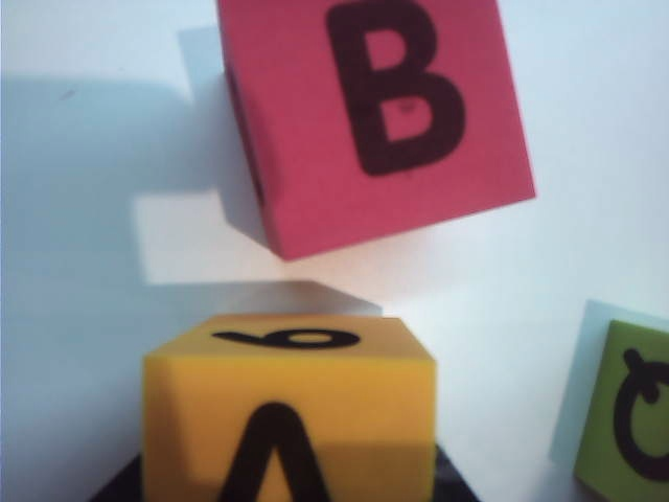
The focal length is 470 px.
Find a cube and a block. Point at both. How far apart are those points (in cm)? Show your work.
Cube: pixel (623, 454), depth: about 13.7 cm
Block: pixel (268, 408), depth: about 7.7 cm
Gap across the image: about 9.8 cm
Depth gap = 13.7 - 7.7 = 6.0 cm
Total distance = sqrt(gap across the image^2 + depth gap^2) = sqrt(9.8^2 + 6.0^2) = 11.5 cm
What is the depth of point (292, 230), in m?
0.083
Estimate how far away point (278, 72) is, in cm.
8.1
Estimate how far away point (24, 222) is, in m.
0.119
